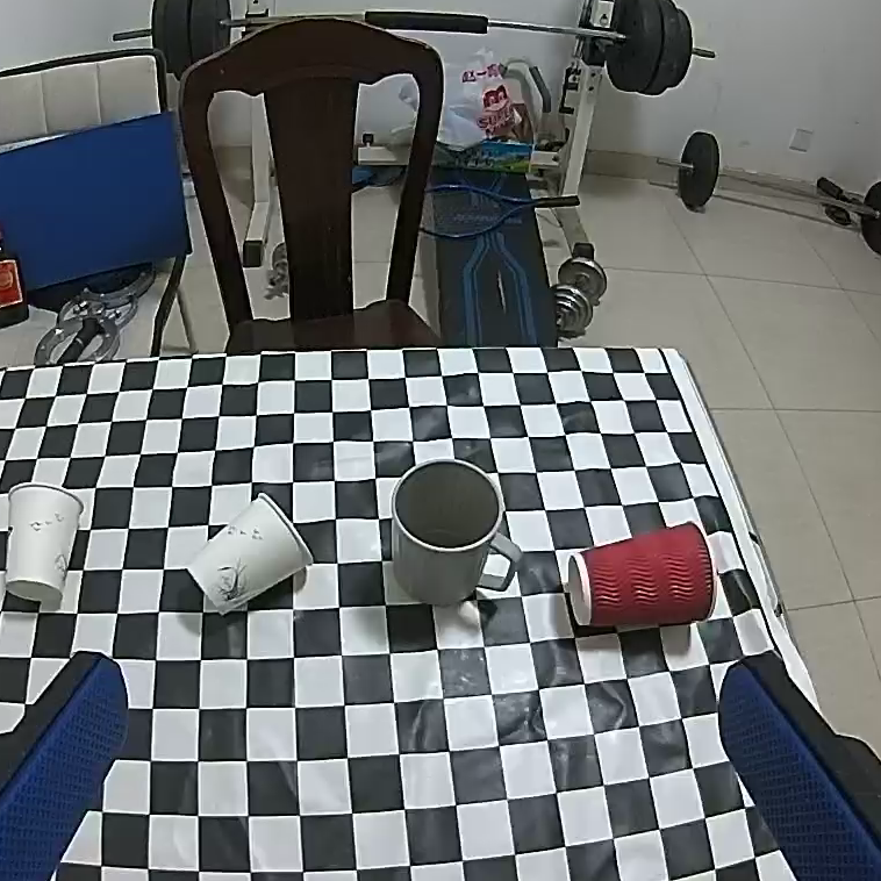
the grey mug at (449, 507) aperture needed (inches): 3
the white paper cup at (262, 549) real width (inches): 2
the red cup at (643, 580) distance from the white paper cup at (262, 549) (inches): 12
